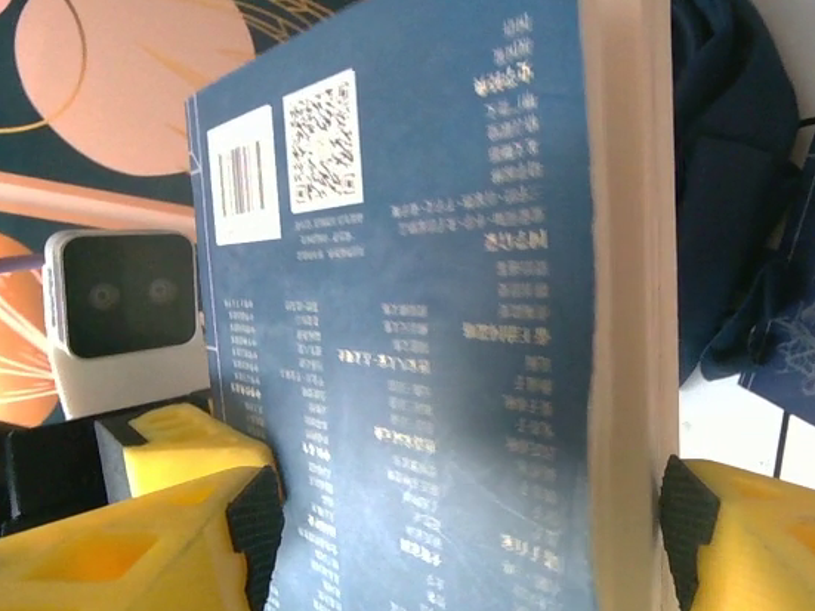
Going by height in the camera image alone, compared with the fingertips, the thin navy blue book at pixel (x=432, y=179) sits higher.
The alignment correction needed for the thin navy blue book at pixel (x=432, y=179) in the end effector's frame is 0.6 centimeters left and 4.4 centimeters up.
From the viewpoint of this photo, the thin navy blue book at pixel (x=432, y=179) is 9.7 centimeters away.
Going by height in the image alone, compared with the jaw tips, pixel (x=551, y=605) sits lower.
